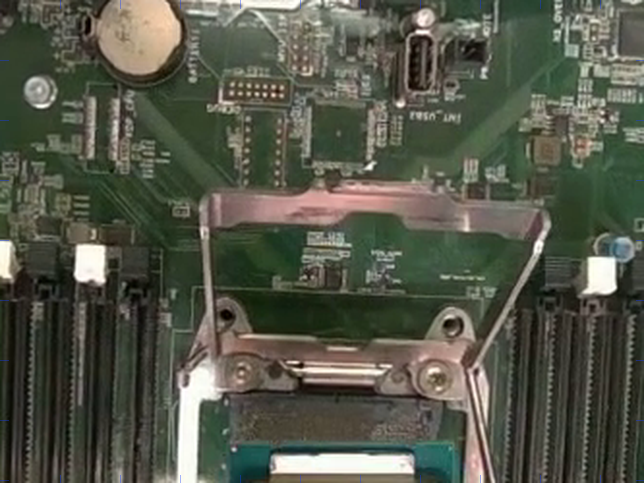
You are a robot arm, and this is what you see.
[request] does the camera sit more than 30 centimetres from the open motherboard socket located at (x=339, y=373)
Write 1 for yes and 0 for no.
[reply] 0
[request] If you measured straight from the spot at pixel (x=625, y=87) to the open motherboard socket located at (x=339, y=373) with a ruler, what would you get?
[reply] 10.2 centimetres
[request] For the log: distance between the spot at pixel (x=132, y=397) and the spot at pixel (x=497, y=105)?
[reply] 11.6 centimetres
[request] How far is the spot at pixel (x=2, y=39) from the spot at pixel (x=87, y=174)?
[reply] 3.9 centimetres
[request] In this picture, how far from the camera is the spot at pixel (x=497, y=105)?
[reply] 19.3 centimetres
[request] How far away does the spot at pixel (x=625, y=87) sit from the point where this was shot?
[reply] 19.6 centimetres
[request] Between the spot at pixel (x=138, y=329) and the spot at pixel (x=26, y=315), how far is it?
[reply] 2.7 centimetres
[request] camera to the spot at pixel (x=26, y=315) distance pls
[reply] 18.1 centimetres
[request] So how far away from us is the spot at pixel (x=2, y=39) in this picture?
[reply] 18.4 centimetres
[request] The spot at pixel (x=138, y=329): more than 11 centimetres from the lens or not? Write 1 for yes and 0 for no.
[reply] 1
